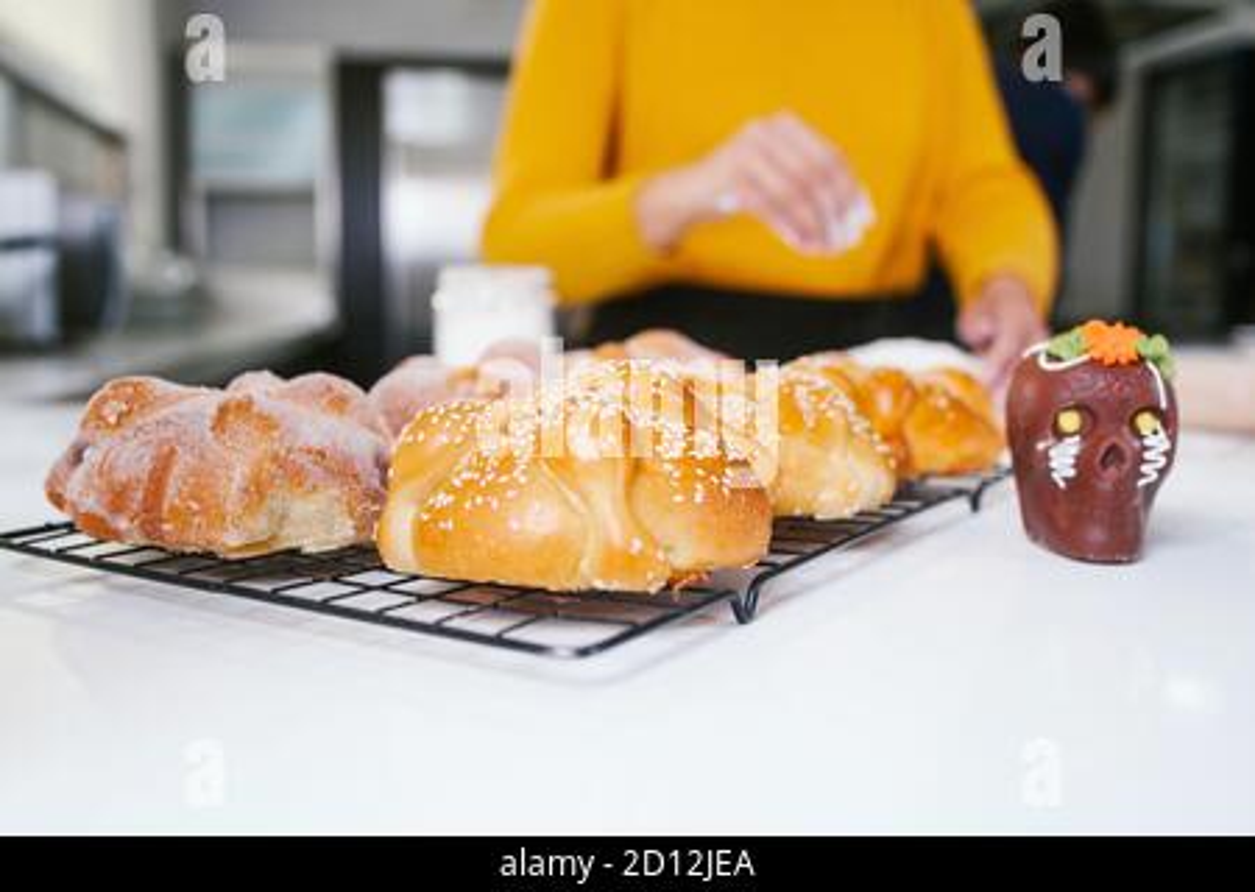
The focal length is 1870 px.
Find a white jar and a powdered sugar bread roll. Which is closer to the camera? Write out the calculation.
White jar: pixel (489, 310), depth ≈ 104.7 cm
Powdered sugar bread roll: pixel (227, 466), depth ≈ 66.8 cm
Compare the depths: 66.8 < 104.7
Closer to the camera: powdered sugar bread roll
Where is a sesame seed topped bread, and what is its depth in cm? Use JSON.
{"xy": [573, 489], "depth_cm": 63.5}
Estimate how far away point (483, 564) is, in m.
0.634
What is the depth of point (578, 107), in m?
1.314
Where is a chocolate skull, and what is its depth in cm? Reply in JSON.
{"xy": [1089, 452], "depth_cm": 73.1}
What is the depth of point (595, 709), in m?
0.583
